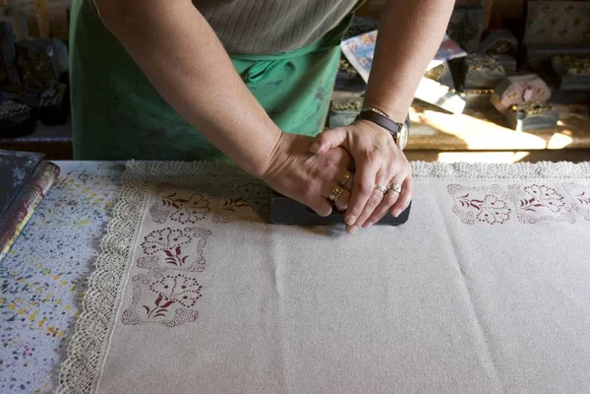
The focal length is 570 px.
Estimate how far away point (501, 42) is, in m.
2.057
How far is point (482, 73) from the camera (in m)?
1.984
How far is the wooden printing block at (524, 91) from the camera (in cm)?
192.9
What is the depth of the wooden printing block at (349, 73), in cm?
195.5
